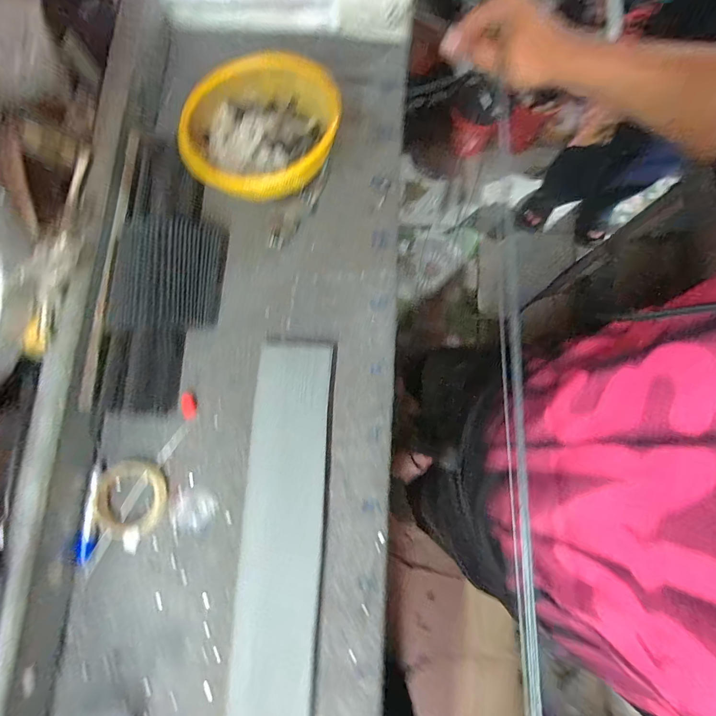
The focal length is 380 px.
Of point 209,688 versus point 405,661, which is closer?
point 209,688

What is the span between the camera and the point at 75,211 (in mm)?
510

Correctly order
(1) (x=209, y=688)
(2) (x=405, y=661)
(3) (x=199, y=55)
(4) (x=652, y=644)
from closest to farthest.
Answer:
(4) (x=652, y=644) → (1) (x=209, y=688) → (3) (x=199, y=55) → (2) (x=405, y=661)

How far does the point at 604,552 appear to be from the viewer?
236 millimetres

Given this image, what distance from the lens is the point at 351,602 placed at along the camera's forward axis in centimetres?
50.1

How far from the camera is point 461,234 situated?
62.41 inches

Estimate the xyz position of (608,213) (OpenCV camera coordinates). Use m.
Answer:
(0.975, -0.561, 1.483)

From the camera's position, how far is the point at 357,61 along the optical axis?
2.299ft

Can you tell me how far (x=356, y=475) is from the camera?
21.28 inches

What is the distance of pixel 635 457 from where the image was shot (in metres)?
0.224

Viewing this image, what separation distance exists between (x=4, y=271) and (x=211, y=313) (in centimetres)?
22.9

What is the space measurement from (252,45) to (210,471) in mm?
734

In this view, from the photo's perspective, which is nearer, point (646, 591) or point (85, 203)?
point (646, 591)

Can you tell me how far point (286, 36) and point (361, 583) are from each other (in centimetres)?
89.3

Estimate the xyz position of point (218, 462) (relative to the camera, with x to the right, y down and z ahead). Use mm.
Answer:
(-197, 147, 539)

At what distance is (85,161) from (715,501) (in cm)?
72.7

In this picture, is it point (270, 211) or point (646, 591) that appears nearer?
point (646, 591)

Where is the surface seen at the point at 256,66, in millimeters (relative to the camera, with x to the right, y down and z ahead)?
(-157, -448, 587)

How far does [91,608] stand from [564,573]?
55.6 cm

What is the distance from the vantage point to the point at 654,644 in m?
0.203

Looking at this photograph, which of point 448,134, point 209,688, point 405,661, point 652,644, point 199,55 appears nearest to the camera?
point 652,644

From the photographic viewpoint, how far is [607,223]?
1.514 metres

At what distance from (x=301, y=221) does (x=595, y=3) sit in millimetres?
1474
